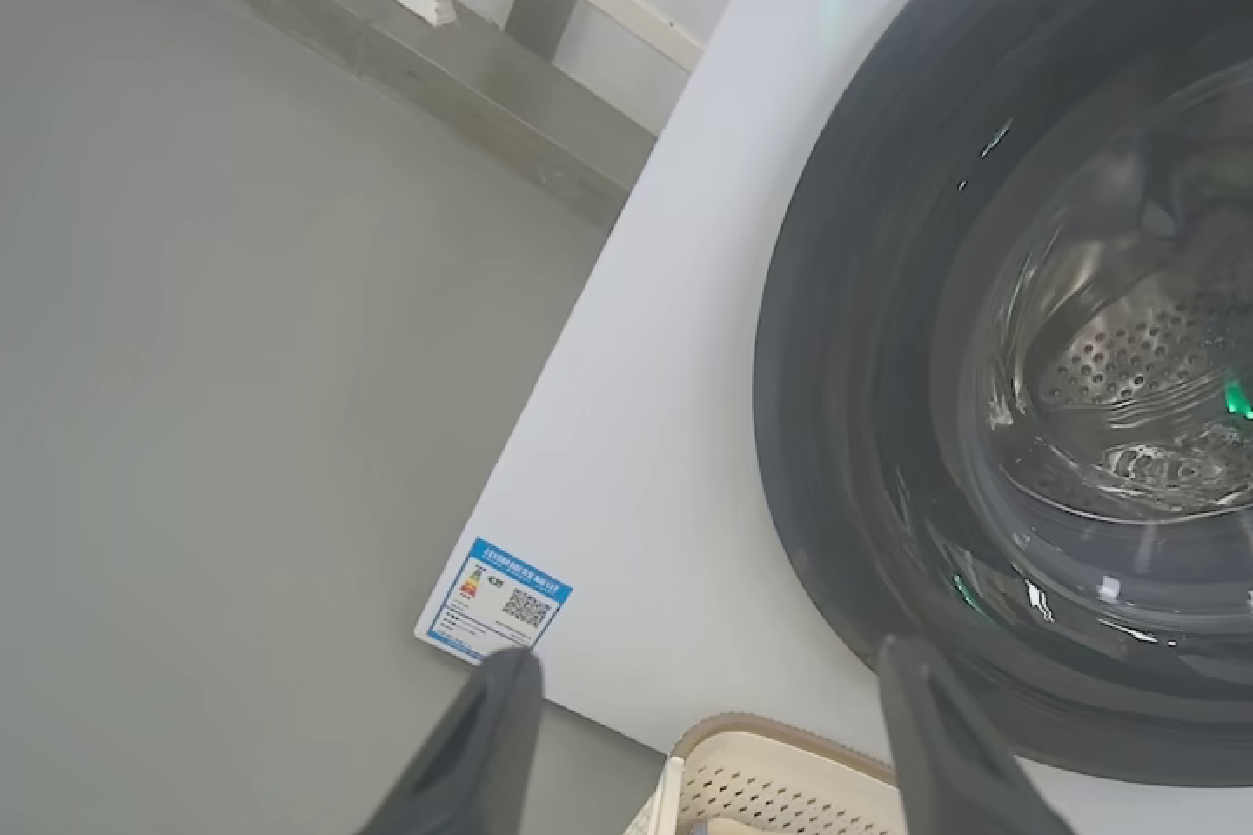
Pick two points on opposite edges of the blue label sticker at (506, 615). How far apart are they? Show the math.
True size ≈ 6.3 cm
Edges: (450, 584), (541, 634)
Size in pixels = sqrt((541 - 450)^2 + (634 - 584)^2) = 104 px
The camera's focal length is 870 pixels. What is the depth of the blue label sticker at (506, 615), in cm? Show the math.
Depth = focal length * true size / size in pixels = 870 * 6.3 / 104 = 52.7 cm
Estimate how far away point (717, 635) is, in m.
0.522
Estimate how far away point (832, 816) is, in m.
0.575
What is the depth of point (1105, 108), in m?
0.327
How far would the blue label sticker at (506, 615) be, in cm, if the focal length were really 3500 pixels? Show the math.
Depth = focal length * true size / size in pixels = 3500 * 6.3 / 104 = 212.0 cm
